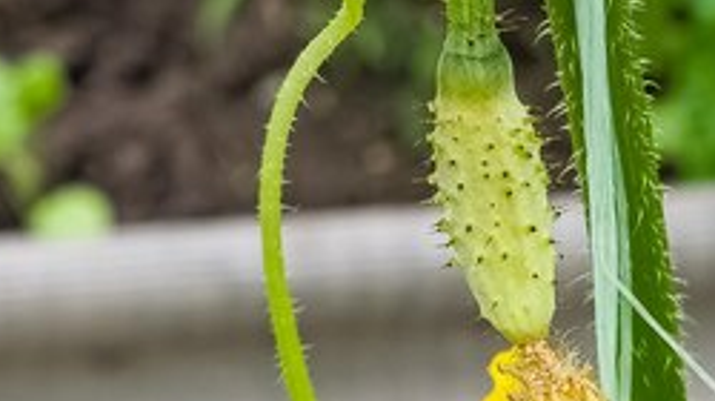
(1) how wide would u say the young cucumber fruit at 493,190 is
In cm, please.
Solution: 1.3 cm
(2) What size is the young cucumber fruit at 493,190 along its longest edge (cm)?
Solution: 3.5 cm
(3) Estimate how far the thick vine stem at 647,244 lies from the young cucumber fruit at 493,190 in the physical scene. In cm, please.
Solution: 5.1 cm
